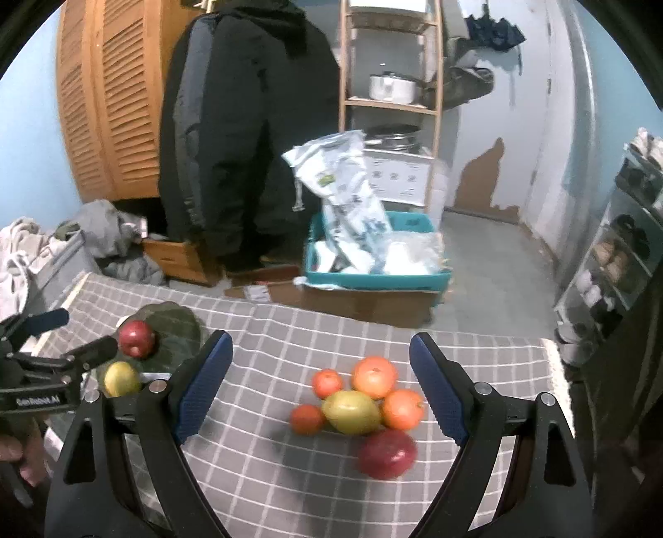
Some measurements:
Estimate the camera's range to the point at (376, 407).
28.5 centimeters
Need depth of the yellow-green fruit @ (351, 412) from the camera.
27.1 centimeters
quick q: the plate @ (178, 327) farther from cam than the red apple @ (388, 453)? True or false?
true
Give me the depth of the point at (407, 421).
27.1 centimeters
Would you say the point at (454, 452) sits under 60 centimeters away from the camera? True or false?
true
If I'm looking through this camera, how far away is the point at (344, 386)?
35.3 centimeters
